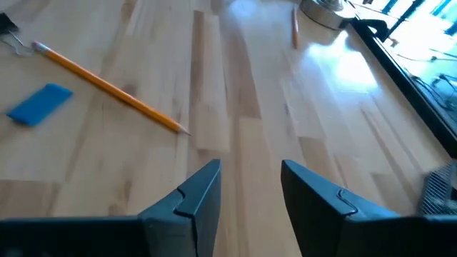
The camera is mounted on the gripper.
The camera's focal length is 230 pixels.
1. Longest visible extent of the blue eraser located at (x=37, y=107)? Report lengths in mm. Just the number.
45
